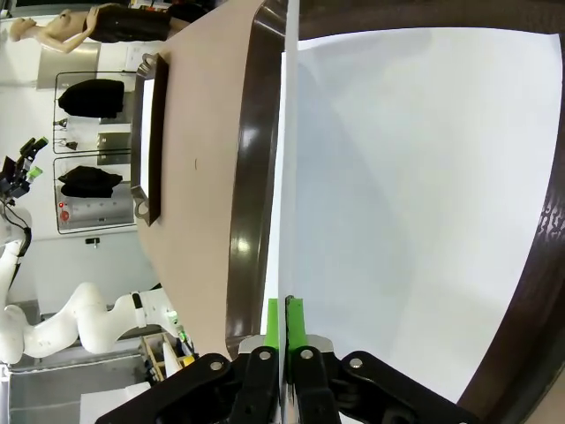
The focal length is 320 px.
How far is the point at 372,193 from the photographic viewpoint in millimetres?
192

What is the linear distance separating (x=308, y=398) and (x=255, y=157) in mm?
232

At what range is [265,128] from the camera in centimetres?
27.6

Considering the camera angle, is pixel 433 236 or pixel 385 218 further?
pixel 385 218

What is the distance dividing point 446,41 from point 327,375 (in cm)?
16.6

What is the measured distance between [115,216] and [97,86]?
6.111ft

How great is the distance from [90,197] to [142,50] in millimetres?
2015

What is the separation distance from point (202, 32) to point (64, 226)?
4.414 m

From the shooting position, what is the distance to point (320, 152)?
0.227 meters

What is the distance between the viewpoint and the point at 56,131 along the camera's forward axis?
3.168m

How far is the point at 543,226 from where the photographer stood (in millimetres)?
107

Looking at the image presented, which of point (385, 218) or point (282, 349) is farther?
point (385, 218)

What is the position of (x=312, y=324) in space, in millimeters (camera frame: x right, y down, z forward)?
(24, 87, 254)

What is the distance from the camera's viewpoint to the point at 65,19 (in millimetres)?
1411

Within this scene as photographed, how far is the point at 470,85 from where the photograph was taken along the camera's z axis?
0.129 metres

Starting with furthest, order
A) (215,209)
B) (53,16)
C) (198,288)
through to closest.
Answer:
1. (53,16)
2. (198,288)
3. (215,209)

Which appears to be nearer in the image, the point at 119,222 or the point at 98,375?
the point at 98,375

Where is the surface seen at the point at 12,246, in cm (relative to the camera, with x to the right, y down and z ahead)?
(-78.2, 7.9, 67.3)

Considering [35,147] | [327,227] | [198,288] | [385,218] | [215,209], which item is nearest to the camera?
[385,218]

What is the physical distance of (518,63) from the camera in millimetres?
105

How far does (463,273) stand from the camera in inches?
5.69

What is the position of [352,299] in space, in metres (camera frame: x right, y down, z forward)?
(0.047, 0.056, 0.213)

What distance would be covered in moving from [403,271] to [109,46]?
14.386 ft
